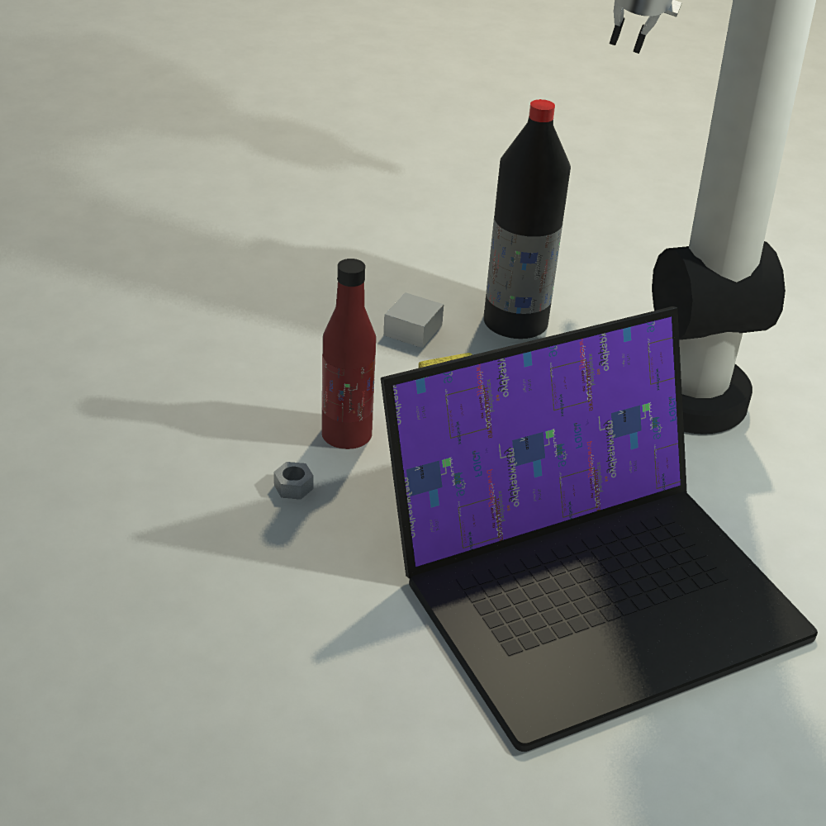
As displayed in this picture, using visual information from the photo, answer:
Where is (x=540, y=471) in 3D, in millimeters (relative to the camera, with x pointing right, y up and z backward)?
(135, -62, -1336)

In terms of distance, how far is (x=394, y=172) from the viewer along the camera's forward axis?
2024 millimetres

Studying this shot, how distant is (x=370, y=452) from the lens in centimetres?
147.1

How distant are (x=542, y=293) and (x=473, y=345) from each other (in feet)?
0.366

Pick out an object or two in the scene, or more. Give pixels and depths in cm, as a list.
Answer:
- bottle (348, 363): 139.7 cm

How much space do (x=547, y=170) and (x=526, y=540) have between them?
18.35 inches

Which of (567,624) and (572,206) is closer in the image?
(567,624)

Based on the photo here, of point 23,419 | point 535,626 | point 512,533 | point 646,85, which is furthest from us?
point 646,85

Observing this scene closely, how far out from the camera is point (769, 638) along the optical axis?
1.258 m

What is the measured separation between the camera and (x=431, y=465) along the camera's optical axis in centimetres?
127.8

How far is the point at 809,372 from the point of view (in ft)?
5.401

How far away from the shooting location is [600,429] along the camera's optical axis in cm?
135.7

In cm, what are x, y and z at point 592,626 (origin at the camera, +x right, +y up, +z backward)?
(17.9, -21.3, -125.7)

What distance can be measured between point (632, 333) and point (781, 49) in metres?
0.322

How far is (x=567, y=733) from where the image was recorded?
1.161m

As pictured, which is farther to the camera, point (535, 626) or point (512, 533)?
point (512, 533)

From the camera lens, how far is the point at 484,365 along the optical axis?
1276mm

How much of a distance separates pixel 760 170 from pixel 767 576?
43.4 cm
